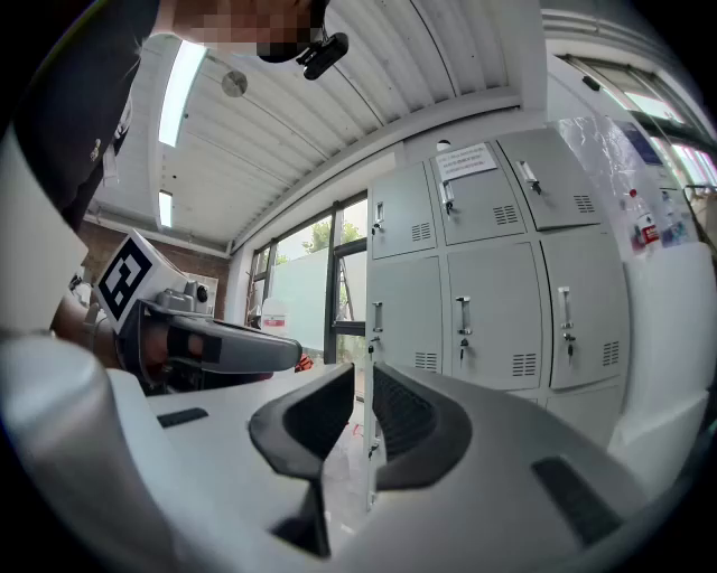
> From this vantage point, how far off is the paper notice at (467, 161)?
~510 mm.
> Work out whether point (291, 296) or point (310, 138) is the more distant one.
Point (291, 296).
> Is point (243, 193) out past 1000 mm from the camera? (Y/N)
Y.
